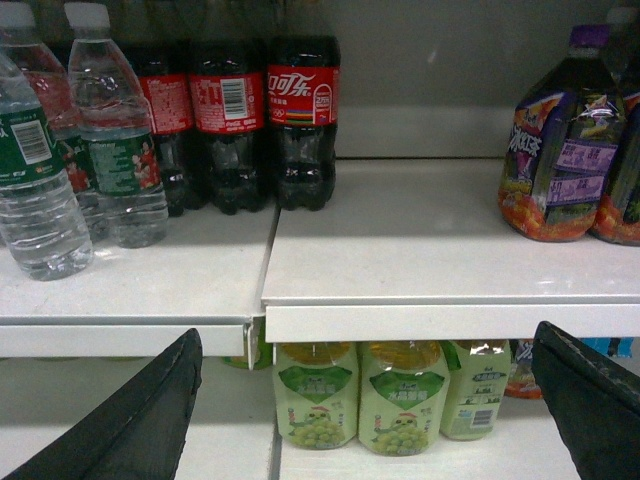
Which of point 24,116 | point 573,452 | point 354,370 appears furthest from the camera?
point 354,370

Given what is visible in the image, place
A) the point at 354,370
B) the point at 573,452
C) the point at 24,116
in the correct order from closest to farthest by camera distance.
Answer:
the point at 573,452, the point at 24,116, the point at 354,370

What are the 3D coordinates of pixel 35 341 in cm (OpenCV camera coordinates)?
(-24.5, 7.8, 33.0)

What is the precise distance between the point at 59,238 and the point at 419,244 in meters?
0.344

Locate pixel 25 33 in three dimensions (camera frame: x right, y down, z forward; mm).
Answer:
(-260, -186, 340)

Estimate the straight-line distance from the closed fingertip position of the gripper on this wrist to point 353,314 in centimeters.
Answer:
22.5

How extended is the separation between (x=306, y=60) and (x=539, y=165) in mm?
255

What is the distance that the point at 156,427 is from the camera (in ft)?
0.251

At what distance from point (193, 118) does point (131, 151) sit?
99 millimetres

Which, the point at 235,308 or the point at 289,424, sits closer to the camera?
the point at 235,308

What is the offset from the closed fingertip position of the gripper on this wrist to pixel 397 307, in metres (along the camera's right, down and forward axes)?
(0.048, 0.025, 0.225)

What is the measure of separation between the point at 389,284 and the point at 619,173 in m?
0.255

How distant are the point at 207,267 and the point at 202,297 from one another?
47 mm

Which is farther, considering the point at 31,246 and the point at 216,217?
the point at 216,217

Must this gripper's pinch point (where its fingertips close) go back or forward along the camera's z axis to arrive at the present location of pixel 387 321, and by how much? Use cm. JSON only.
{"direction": "forward", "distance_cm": 22.5}

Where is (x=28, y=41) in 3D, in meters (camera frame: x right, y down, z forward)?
(-0.260, -0.181, 0.342)

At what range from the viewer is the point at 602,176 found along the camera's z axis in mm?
384

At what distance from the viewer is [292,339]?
0.320m

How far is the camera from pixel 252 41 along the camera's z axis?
0.417m

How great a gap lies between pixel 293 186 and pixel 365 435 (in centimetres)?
31.0

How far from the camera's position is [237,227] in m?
0.468

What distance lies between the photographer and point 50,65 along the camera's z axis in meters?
0.353

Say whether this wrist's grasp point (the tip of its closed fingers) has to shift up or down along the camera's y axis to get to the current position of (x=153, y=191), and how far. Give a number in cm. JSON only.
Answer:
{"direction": "up", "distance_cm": 8.2}

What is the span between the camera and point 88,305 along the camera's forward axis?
343mm

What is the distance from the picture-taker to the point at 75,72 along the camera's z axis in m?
0.347

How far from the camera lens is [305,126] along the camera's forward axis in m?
0.431
